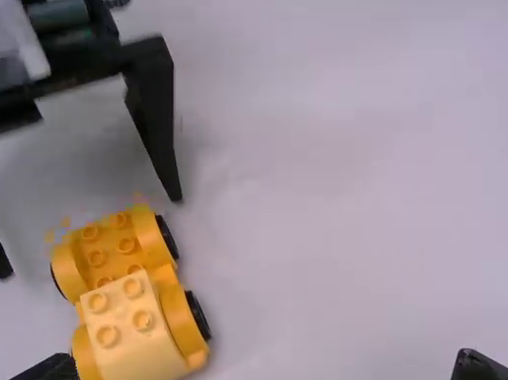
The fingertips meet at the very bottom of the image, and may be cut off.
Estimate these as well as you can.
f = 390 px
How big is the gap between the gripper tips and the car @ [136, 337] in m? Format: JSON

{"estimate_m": 0.090}

